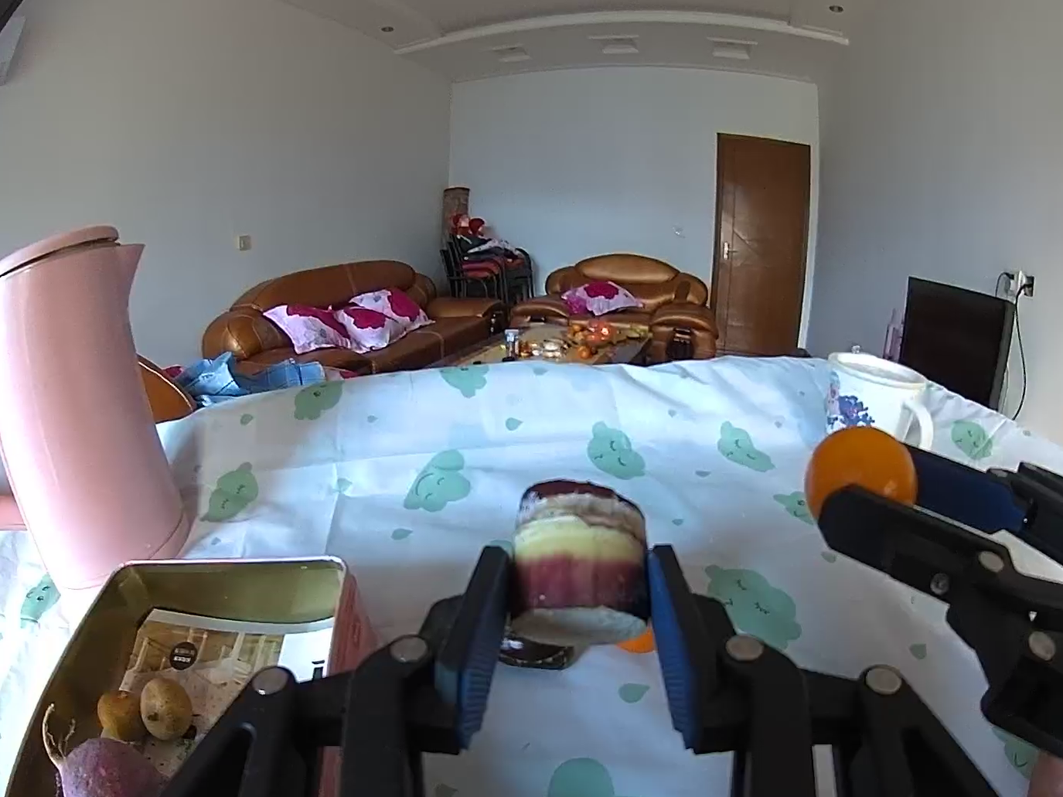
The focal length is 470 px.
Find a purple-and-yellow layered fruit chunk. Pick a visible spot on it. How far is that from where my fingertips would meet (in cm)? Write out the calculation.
Where the fingertips would meet: pixel (576, 563), depth ≈ 13.1 cm
Purple-and-yellow layered fruit chunk: pixel (580, 540), depth ≈ 10.9 cm
Forward = object depth - fingertip depth = 10.9 - 13.1 = -2.2 cm
Right of the fingertips ≈ 0.1 cm
Down from the fingertips ≈ -1.1 cm
Total distance = √(forward² + right² + down²) = √((-2.2)² + 0.1² + (-1.1)²) = 2.5 cm
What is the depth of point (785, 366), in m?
0.486
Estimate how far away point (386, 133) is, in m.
3.085
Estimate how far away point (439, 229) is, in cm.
416.4
